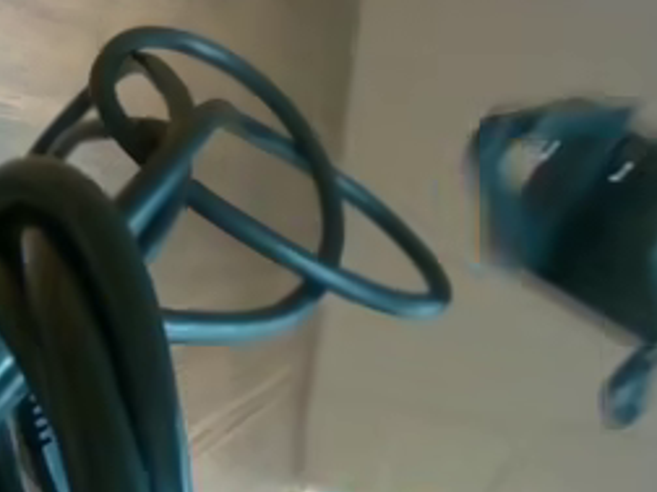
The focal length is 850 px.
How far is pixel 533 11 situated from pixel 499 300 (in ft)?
1.019

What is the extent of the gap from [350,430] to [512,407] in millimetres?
189

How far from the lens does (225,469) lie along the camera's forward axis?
2.520ft

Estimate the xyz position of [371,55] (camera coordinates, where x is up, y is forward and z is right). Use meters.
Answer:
(0.216, 1.009, 0.044)

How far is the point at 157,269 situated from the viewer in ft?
1.876

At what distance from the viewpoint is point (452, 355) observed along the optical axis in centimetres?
99.4

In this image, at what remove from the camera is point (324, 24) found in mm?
865

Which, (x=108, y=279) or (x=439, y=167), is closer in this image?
(x=108, y=279)

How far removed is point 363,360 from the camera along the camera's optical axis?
3.356 feet

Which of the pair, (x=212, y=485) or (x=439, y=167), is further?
(x=439, y=167)

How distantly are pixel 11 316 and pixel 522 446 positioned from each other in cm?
95.3

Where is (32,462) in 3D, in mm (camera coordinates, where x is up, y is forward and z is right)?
(-31, 114, -42)

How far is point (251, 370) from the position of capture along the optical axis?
802 mm

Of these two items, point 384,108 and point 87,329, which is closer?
point 87,329

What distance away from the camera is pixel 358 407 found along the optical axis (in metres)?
1.026

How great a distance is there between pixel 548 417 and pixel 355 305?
247 mm

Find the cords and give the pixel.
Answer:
(63,342)

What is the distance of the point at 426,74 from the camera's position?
99.6 centimetres
